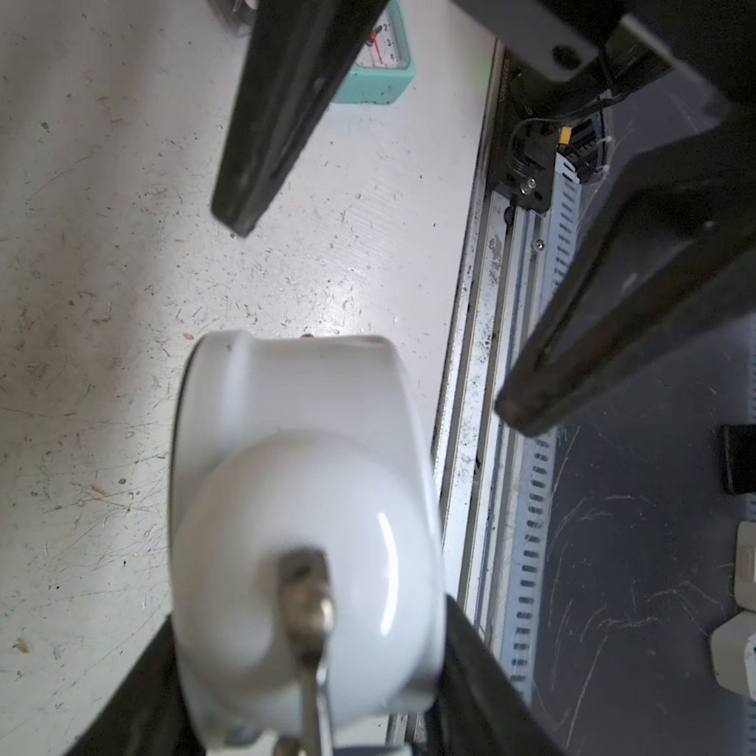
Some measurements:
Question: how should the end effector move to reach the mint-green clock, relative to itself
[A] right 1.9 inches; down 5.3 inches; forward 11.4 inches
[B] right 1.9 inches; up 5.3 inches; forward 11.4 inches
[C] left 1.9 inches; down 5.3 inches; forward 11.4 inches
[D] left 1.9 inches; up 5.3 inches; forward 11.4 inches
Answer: B

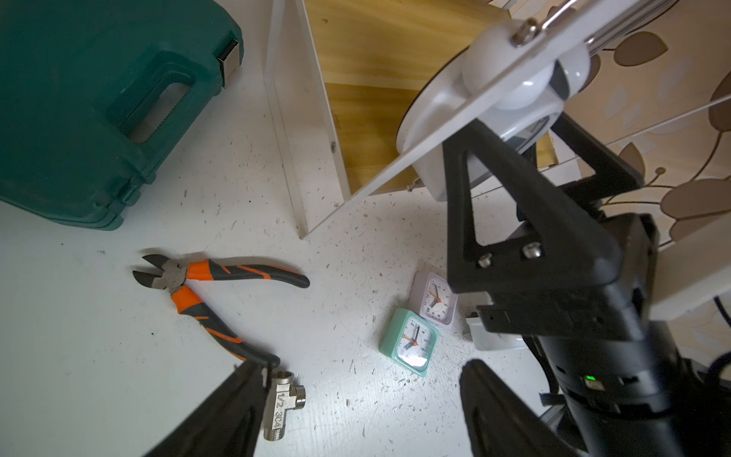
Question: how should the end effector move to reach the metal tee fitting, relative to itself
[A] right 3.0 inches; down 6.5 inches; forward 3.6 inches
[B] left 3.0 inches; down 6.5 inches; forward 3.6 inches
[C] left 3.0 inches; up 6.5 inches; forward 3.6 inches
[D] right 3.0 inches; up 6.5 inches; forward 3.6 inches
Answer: B

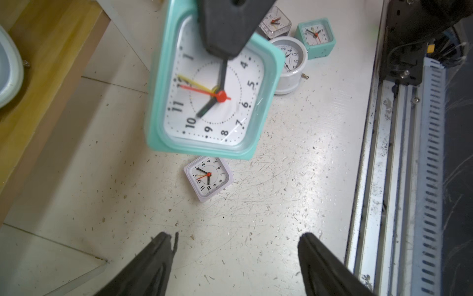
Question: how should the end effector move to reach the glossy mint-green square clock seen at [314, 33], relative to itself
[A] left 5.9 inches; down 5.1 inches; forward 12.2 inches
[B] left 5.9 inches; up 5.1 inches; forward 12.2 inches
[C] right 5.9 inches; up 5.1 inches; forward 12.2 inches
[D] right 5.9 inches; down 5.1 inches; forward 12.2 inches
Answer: C

